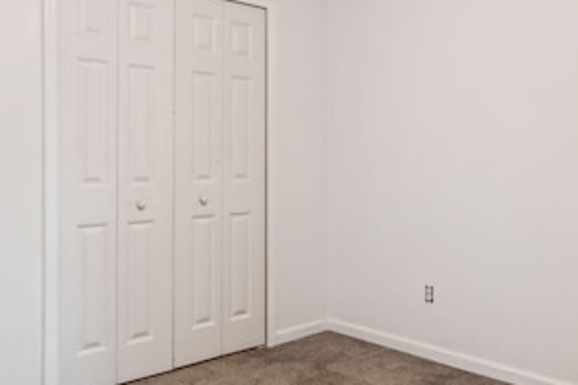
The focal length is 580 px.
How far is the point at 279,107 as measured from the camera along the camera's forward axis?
3.78m

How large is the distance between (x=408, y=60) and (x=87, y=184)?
1.91m

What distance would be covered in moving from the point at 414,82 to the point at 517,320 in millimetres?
1475

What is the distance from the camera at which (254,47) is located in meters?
3.64

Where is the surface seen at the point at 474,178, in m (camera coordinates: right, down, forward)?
(1.02, -0.08, 3.09)

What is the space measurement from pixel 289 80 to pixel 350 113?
459 millimetres

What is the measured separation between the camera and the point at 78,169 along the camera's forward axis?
3003mm

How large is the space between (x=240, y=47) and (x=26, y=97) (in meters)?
1.26

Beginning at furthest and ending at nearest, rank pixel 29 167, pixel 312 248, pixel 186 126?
pixel 312 248, pixel 186 126, pixel 29 167

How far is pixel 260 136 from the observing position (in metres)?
3.70

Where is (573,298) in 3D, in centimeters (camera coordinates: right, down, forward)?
(137, 51, 267)

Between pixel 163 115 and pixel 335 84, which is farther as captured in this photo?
pixel 335 84

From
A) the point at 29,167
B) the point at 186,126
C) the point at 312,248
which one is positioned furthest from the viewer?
the point at 312,248

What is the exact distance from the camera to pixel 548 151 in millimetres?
2741

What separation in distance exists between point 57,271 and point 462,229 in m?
2.08

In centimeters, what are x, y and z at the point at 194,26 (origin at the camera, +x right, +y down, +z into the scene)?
(-52, -94, 336)

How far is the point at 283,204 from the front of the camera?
151 inches

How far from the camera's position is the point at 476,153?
3.07 m

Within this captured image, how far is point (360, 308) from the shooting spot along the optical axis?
383 cm

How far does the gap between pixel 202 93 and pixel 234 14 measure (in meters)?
0.54

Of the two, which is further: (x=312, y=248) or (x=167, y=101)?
(x=312, y=248)

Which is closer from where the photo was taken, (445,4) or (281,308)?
(445,4)

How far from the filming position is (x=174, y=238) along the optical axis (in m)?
3.34
